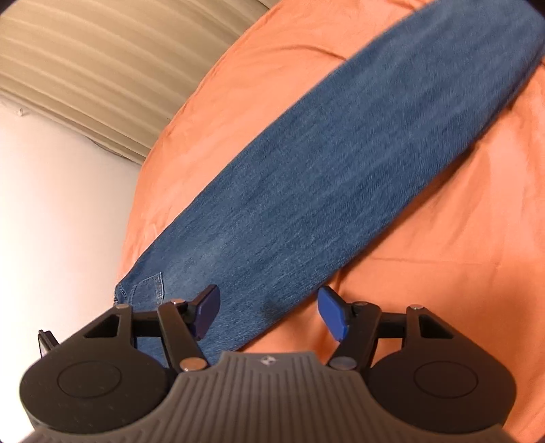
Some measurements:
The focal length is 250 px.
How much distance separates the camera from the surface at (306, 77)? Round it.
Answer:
about 29cm
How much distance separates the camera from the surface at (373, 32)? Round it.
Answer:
about 23cm
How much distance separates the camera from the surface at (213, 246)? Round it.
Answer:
about 27cm
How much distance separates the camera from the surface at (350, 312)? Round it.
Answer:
about 9cm
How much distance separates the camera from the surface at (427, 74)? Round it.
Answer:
about 15cm
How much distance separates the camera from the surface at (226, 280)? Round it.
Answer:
about 23cm
